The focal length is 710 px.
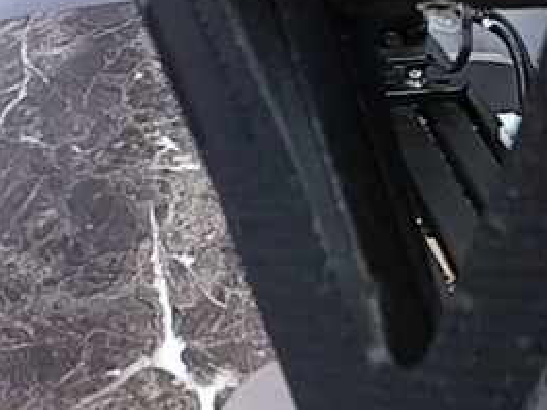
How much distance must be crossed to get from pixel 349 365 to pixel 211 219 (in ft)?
0.963

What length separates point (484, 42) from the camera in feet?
1.604

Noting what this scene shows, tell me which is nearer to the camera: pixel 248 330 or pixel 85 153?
pixel 248 330

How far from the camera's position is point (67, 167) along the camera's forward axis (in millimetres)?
396

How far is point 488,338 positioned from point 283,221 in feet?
0.066

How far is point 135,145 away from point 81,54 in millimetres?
149

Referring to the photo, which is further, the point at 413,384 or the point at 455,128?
the point at 455,128

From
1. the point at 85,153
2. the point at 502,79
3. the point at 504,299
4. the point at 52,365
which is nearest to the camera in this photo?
the point at 504,299

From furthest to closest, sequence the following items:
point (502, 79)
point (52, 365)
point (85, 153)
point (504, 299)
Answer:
point (502, 79) > point (85, 153) > point (52, 365) > point (504, 299)

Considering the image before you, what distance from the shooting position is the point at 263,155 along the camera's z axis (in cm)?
6.2

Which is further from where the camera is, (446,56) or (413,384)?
(446,56)

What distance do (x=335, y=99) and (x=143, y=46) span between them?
1.551 ft

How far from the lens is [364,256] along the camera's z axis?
0.208 ft

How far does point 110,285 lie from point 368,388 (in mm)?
272

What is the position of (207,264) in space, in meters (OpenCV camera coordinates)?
(-0.030, 0.027, 0.324)

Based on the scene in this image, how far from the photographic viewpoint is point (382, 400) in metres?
0.059

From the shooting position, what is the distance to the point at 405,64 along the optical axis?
0.455 m

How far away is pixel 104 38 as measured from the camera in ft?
1.775

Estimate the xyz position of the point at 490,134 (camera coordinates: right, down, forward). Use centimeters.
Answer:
(12.6, -4.2, 40.1)

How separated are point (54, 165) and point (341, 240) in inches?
14.30

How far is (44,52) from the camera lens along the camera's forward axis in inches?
20.74

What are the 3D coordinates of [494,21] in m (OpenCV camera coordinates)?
(0.155, -0.135, 0.483)

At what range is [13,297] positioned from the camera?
314 mm
